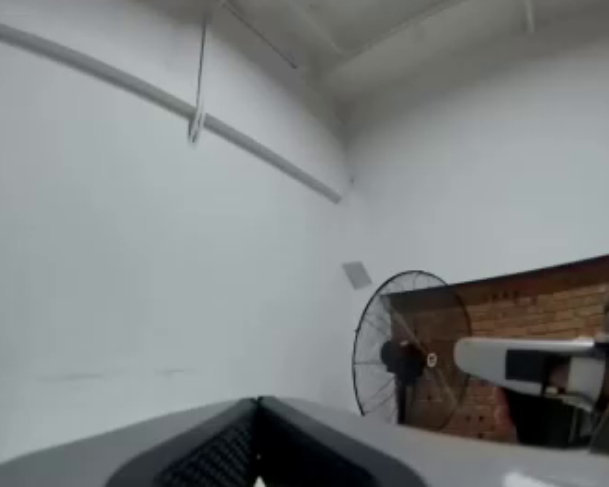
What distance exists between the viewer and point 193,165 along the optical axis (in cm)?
107.2

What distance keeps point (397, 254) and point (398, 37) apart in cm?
151.4

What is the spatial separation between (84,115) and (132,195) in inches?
13.32

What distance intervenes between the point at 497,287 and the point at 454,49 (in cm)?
170.0

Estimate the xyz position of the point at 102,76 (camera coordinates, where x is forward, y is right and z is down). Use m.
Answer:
(0.808, -0.728, -0.662)

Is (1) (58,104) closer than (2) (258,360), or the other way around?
(1) (58,104)

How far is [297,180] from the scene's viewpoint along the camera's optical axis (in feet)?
5.54

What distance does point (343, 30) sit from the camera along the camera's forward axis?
1.79m

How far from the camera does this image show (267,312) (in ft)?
3.98

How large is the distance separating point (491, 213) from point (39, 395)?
7.023 ft

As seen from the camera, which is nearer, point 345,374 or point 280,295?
point 280,295

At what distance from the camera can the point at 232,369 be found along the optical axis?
0.98 m

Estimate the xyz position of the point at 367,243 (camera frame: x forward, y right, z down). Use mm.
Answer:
(1968, 438, -2)

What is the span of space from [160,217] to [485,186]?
1.75 metres

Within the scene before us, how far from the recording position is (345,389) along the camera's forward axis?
5.206 ft

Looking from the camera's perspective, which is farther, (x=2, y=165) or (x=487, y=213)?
(x=487, y=213)

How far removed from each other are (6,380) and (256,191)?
48.37 inches

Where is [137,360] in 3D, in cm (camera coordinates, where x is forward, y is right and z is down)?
(70.0, -49.5, 35.6)

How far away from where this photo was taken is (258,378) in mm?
1072

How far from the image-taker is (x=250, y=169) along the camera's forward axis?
1.37m

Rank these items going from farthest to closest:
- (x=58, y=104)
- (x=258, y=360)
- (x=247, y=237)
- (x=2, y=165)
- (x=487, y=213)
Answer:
1. (x=487, y=213)
2. (x=247, y=237)
3. (x=258, y=360)
4. (x=58, y=104)
5. (x=2, y=165)

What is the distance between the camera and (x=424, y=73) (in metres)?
1.99

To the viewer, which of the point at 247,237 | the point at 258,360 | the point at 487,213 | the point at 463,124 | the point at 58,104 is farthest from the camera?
the point at 463,124
